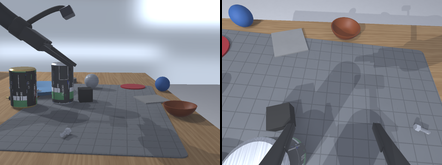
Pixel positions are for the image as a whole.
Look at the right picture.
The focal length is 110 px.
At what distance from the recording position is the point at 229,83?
0.858ft

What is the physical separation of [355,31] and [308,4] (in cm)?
180.3

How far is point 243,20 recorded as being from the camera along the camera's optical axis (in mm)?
314

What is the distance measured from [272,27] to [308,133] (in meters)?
0.334

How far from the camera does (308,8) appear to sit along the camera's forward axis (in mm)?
1694

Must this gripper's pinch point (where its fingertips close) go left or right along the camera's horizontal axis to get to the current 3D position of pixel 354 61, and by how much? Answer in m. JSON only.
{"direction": "right", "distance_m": 0.062}

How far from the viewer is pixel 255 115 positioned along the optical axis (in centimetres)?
23.5

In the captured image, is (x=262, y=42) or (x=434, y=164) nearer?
(x=434, y=164)

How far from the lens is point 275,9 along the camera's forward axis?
1629mm

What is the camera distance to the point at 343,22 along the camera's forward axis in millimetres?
359

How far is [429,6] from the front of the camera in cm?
193.6

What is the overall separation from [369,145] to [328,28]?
0.348 metres

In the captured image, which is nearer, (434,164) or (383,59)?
(434,164)

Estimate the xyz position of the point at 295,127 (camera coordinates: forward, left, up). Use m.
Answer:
(0.229, 0.075, -0.092)

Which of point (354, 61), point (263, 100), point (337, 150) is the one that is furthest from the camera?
point (354, 61)

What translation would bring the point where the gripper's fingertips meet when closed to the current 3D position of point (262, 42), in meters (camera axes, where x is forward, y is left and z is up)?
(0.200, 0.204, 0.163)

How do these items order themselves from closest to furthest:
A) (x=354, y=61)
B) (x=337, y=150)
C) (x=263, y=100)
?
1. (x=337, y=150)
2. (x=263, y=100)
3. (x=354, y=61)

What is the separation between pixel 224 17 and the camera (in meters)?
1.491

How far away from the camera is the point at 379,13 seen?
1753 mm

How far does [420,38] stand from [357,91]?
0.312 m

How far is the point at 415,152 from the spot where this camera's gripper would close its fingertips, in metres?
0.214

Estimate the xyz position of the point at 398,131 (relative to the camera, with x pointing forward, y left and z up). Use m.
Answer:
(0.238, -0.141, -0.105)

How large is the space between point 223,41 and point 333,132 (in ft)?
1.258

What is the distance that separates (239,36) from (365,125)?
0.421 meters

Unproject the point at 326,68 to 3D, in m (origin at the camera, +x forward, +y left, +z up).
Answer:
(0.297, 0.015, 0.038)

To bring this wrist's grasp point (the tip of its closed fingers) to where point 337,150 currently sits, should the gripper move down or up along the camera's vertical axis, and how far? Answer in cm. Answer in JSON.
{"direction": "down", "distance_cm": 8.5}

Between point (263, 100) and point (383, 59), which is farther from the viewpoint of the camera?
point (383, 59)
